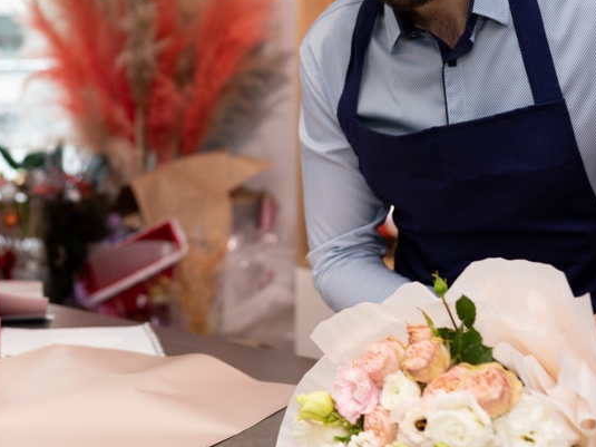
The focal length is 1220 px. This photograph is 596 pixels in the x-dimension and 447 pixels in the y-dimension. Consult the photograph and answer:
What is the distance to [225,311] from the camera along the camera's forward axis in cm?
348

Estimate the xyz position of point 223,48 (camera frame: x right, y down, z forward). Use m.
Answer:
(-0.24, -0.55, 3.82)

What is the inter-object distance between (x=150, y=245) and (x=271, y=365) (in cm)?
158

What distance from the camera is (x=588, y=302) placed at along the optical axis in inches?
41.8

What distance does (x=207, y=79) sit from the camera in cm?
382

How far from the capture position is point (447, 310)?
1103mm

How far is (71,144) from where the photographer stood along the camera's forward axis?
157 inches

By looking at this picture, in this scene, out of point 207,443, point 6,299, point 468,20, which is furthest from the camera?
point 6,299

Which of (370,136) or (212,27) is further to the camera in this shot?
(212,27)

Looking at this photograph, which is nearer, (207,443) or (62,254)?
(207,443)

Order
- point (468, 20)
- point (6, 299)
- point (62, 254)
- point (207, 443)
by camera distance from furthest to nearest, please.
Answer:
point (62, 254), point (6, 299), point (468, 20), point (207, 443)

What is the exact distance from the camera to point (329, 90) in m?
1.77

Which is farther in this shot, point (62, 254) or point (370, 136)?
point (62, 254)

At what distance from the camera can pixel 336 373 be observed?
1.11 meters

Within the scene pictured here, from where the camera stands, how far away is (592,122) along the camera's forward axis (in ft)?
5.35

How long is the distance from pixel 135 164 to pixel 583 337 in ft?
9.43

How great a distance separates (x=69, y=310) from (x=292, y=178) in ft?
6.51

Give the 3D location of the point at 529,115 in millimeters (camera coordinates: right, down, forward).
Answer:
(300, -141, 1617)

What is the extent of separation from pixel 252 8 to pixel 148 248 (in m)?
0.95

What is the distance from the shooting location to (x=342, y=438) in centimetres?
109

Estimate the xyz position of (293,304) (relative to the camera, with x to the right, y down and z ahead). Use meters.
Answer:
(-0.01, 0.23, 3.48)

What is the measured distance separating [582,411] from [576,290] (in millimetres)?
727

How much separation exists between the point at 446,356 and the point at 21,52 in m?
3.54
